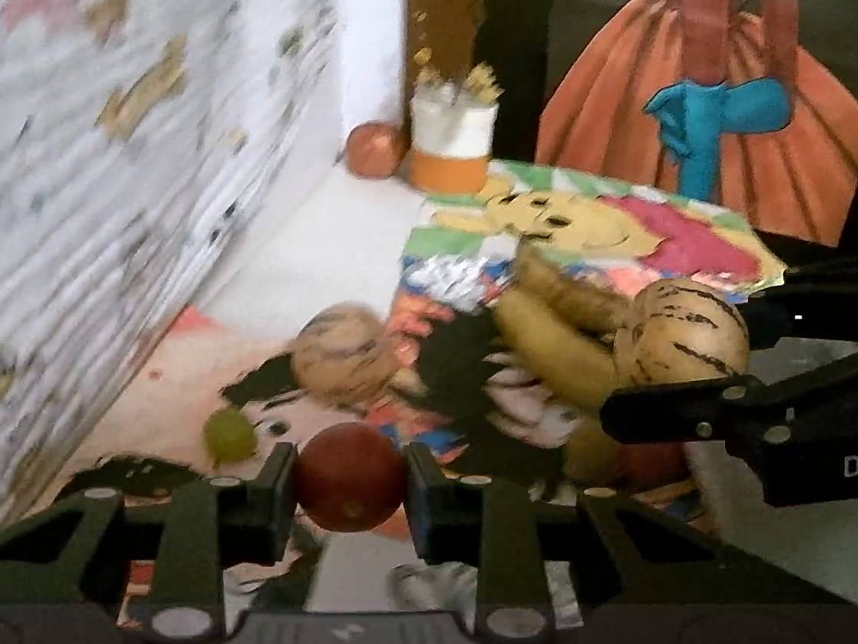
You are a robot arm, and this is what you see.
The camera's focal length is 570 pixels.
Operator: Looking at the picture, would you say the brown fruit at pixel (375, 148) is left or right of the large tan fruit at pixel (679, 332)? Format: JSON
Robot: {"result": "left"}
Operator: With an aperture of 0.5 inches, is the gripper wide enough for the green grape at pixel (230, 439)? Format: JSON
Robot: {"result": false}
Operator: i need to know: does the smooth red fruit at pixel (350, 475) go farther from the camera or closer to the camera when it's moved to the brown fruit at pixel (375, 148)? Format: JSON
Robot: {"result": "farther"}
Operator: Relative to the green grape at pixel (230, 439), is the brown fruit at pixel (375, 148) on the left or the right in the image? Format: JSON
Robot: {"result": "right"}
